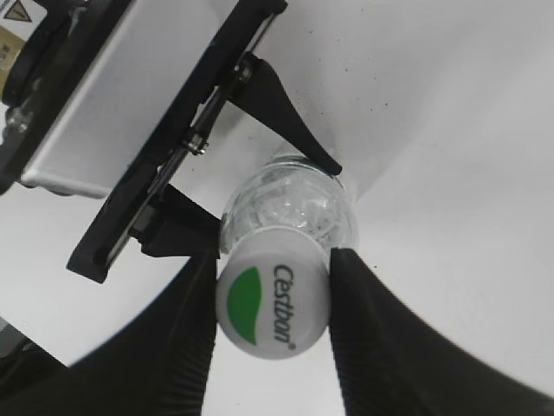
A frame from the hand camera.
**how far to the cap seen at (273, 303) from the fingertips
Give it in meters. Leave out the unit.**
0.012

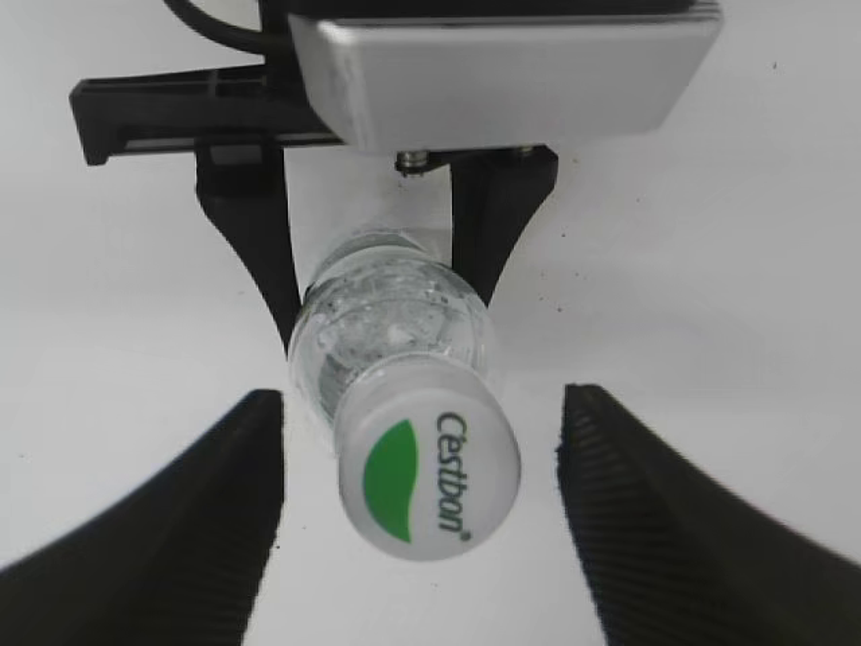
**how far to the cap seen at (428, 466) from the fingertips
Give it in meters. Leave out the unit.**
0.012

